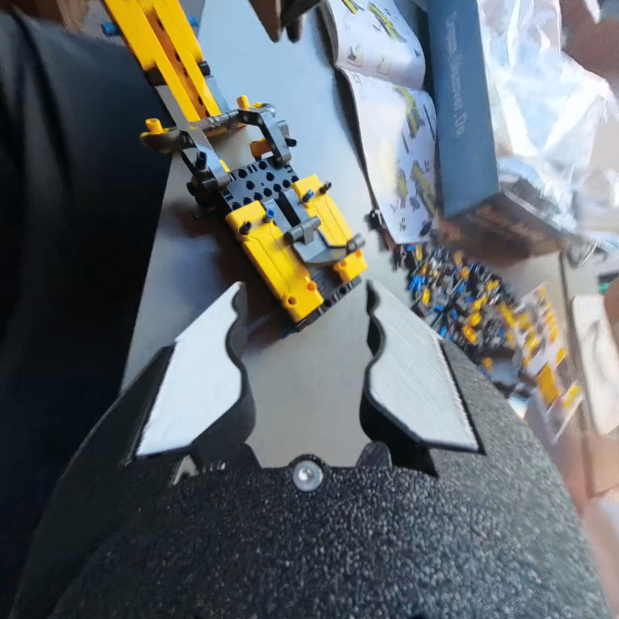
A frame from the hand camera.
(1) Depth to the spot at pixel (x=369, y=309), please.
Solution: That's 132 millimeters.
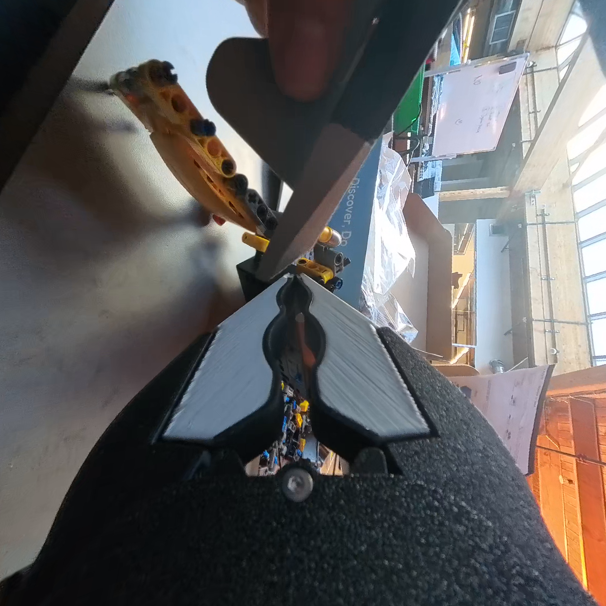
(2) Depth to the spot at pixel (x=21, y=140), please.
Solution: That's 87 millimeters.
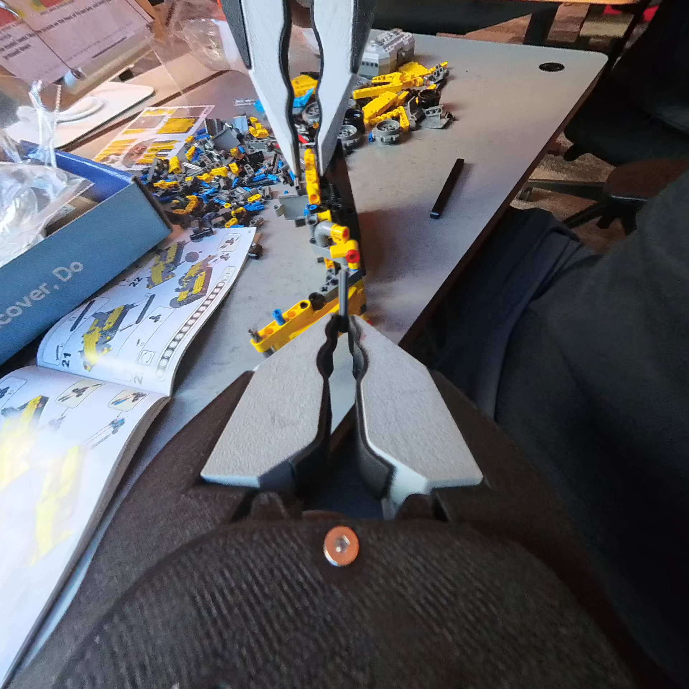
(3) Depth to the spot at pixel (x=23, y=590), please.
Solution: That's 157 millimeters.
